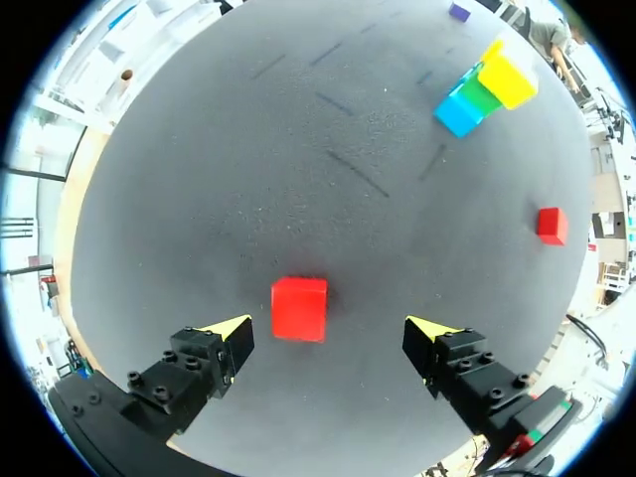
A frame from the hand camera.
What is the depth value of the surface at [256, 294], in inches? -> 5.4 in
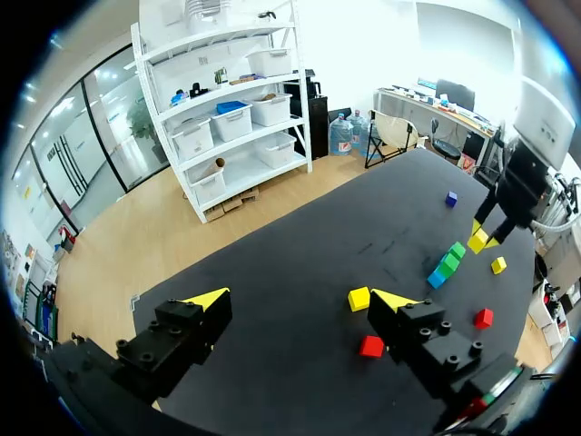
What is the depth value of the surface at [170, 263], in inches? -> 48.0 in
